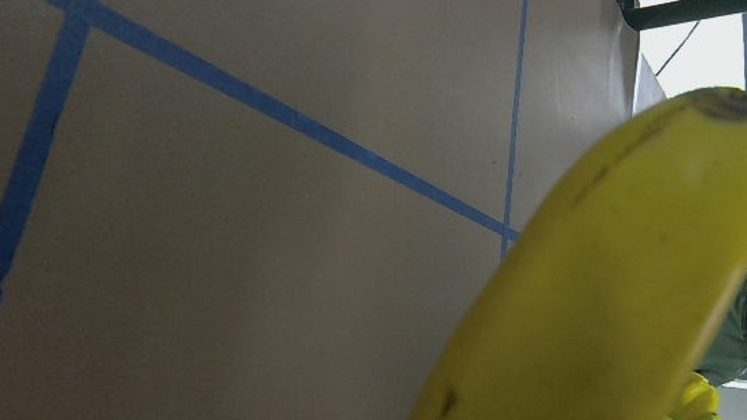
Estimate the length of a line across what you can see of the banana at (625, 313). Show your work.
Physical size ~ 4.1 cm
Edge pixels: (516, 245), (698, 358)
Size in pixels = sqrt((698 - 516)**2 + (358 - 245)**2) = 214 px
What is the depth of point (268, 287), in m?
0.314
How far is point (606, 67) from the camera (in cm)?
85.1
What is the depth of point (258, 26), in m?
0.319
